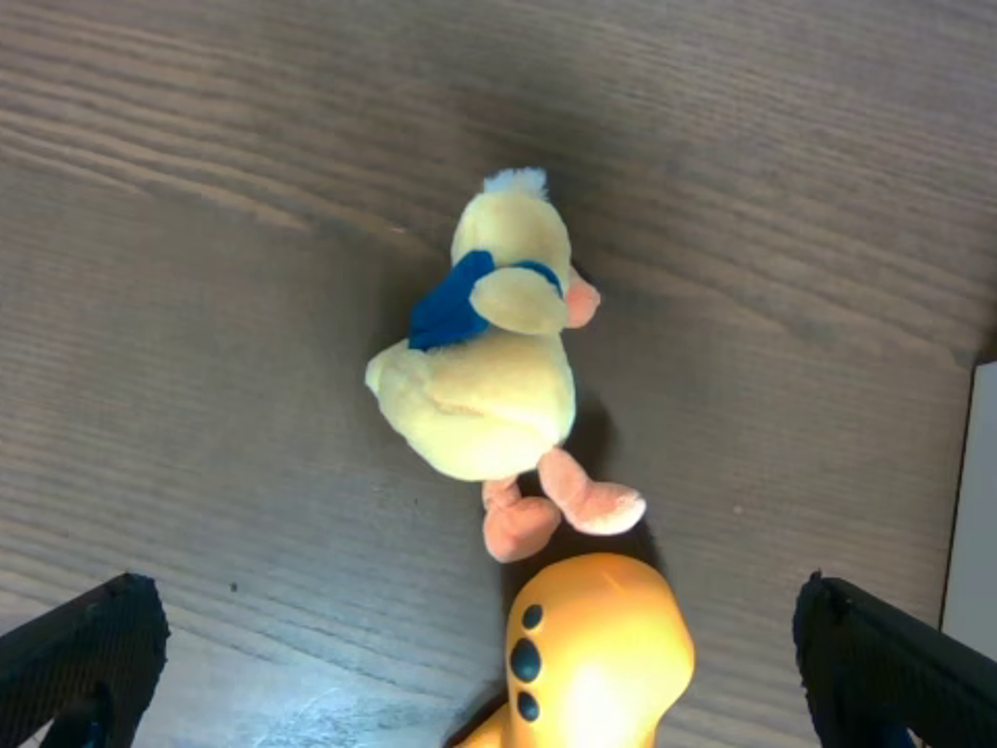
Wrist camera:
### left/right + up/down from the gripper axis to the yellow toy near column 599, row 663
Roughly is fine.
0.04 m right, then 0.11 m down

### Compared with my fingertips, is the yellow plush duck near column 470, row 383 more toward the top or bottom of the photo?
top

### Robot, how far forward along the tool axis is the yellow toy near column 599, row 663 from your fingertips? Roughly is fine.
~0.08 m

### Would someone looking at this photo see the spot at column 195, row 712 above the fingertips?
no

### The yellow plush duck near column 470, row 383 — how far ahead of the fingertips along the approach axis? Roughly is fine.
~0.13 m

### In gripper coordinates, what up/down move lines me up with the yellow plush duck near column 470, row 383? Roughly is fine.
0.03 m down

